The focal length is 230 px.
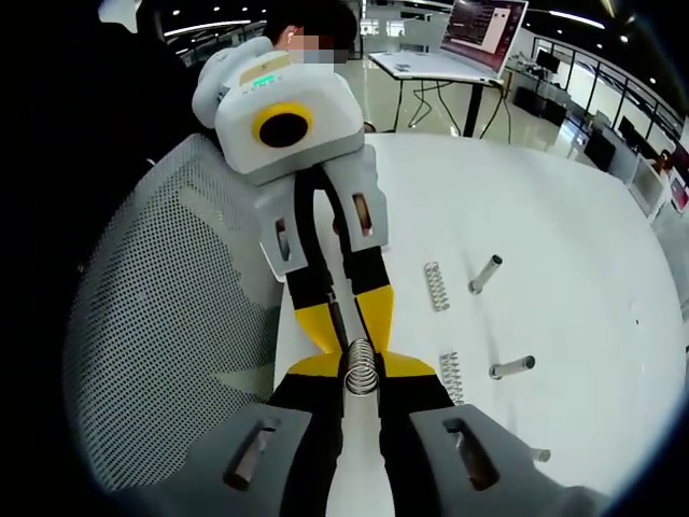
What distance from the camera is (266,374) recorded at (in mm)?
208

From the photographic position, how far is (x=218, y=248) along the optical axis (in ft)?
0.63

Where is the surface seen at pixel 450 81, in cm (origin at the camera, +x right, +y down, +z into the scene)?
(19.4, -34.7, 32.5)

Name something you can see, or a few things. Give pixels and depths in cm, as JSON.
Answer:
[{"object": "loose spring", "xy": [436, 284], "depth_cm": 22.7}]

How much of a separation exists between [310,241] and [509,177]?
397mm

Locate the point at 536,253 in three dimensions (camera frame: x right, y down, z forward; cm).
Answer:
(25.0, -0.3, 23.8)

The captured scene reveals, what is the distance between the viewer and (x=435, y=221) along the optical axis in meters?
0.28

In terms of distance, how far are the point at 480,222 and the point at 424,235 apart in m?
0.09

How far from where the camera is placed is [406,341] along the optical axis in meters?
0.20

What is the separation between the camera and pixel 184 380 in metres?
0.13

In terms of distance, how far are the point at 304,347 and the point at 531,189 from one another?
44.5cm

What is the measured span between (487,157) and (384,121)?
1774 mm

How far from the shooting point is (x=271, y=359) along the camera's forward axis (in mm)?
225

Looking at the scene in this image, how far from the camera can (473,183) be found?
0.32 meters

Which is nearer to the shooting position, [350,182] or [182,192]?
[350,182]

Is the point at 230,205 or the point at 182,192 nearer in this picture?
the point at 182,192

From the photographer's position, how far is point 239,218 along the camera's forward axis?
0.734 feet

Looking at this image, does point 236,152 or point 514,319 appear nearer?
point 236,152
